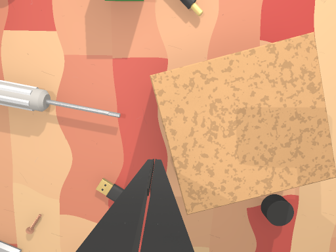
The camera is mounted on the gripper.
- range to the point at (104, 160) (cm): 22.6
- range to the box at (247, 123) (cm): 15.9
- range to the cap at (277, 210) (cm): 22.1
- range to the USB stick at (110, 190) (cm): 22.4
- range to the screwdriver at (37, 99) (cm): 19.7
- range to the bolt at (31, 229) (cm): 23.0
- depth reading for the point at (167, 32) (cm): 20.9
